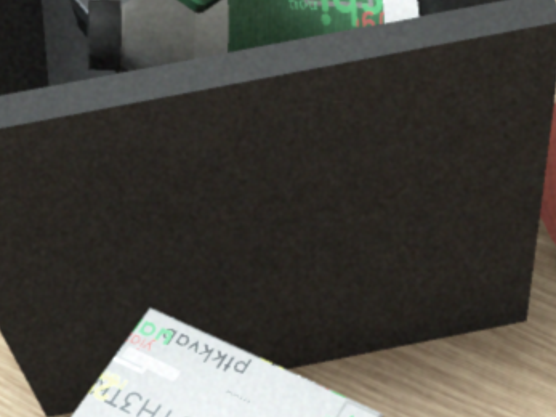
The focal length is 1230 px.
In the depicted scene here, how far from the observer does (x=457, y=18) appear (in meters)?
0.374

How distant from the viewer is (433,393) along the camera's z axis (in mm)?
488

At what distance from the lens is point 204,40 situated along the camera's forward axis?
505 mm

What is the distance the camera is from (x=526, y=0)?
376 mm

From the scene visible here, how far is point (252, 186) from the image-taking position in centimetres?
40.6

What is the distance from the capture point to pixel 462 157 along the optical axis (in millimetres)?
413

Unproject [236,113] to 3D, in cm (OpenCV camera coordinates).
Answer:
(-1.3, -2.9, 37.7)

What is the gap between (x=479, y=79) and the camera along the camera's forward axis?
384 millimetres

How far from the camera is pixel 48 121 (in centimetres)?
36.6

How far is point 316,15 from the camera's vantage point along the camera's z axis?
51.4cm
